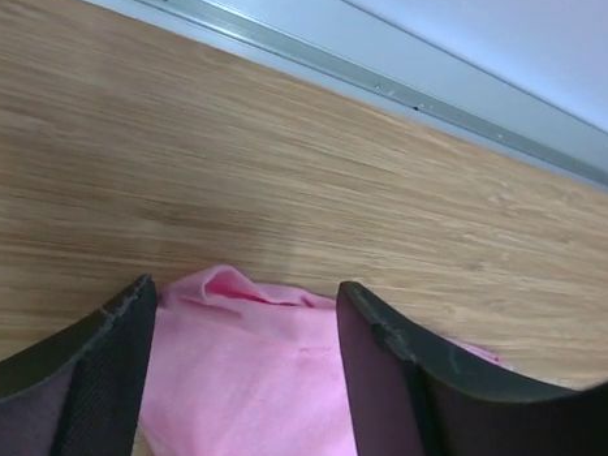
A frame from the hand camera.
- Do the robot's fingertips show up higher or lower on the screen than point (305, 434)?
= higher
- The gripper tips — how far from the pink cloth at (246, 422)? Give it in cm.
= 5.4
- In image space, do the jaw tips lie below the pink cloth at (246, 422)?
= no
